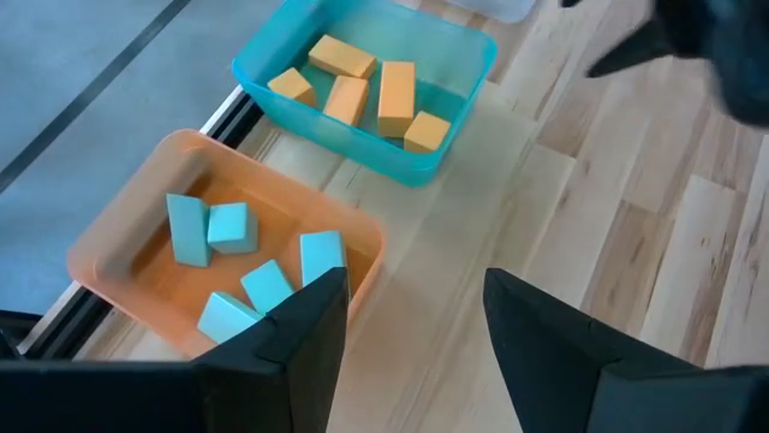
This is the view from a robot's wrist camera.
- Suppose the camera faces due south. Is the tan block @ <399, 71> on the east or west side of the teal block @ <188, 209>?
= west
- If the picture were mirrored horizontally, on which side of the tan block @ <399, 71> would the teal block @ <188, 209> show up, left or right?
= right
